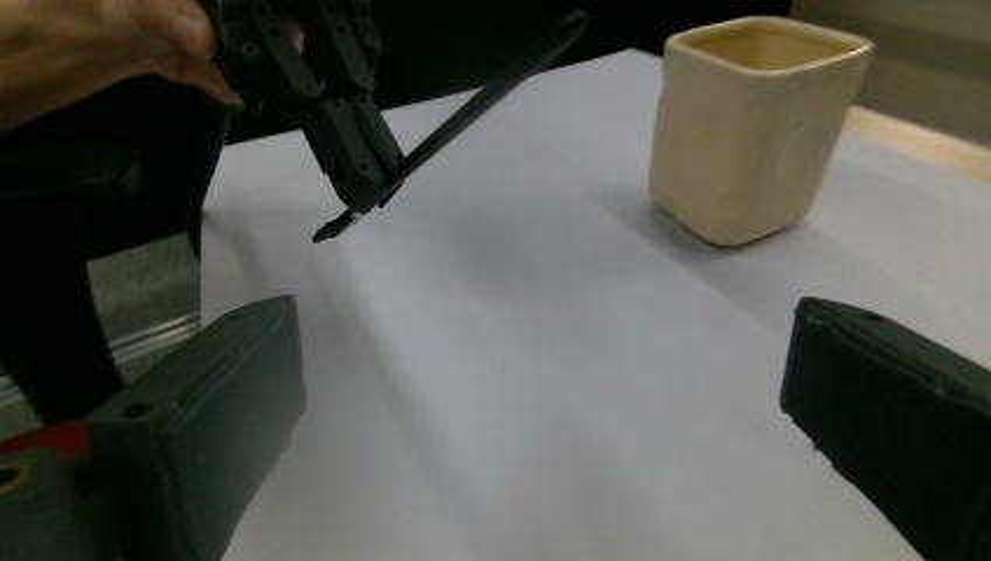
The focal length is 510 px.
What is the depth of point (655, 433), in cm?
22.1
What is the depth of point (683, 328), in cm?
26.6
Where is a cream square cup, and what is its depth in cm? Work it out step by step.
Pixel: (753, 129)
Edges: (658, 108), (831, 151)
Size in the image = √((831 - 658)² + (151 - 108)²) = 178 px
Real size ≈ 9.7 cm
Depth = focal length × real size / size in the image = 510 × 9.7 / 178 = 27.8 cm
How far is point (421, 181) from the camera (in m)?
0.409
